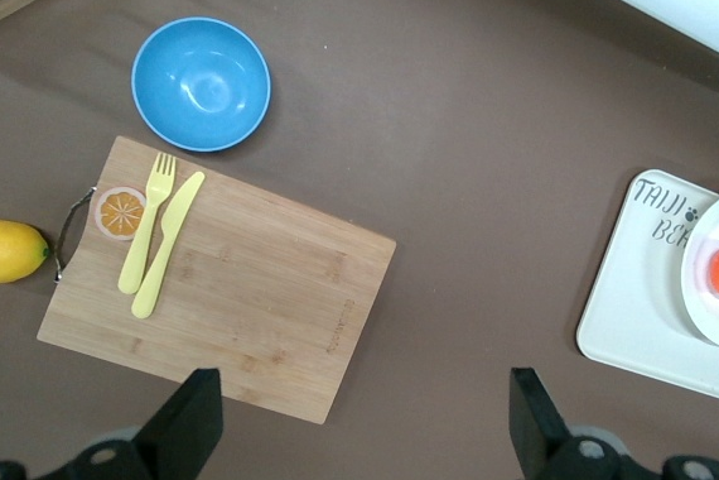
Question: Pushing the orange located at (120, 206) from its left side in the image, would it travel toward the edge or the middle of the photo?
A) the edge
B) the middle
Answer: B

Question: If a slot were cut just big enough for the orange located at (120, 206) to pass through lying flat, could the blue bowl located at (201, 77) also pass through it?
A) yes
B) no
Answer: B

